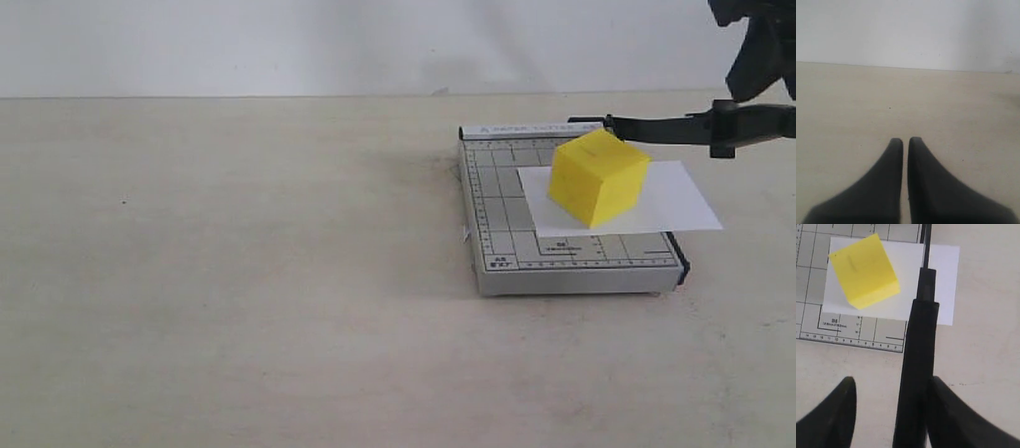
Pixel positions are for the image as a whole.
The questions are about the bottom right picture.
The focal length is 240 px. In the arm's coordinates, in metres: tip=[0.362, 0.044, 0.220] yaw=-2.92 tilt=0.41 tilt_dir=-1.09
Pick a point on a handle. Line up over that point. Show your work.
Handle: at (915, 369)
Where the gripper would land: (893, 389)
Offset right in the image ≈ 0.012 m
Offset up in the image ≈ 0.012 m
Image right, in the arm's axes = (cos(yaw), sin(yaw)) = (cos(-2.92), sin(-2.92)) = (-0.976, -0.220)
Image up, in the arm's axes = (-sin(yaw), cos(yaw)) = (0.220, -0.976)
Move = offset right × image right + offset up × image up = 0.012 × (-0.976, -0.220) + 0.012 × (0.220, -0.976) = (-0.009, -0.014) m
New position = tip + move = (0.362, 0.044) + (-0.009, -0.014) = (0.353, 0.030) m
Length of the move = √((-0.009)² + (-0.014)²) = 0.017 m
Lined up before the move (within 0.02 m)? 0.017 < 0.02, so yes
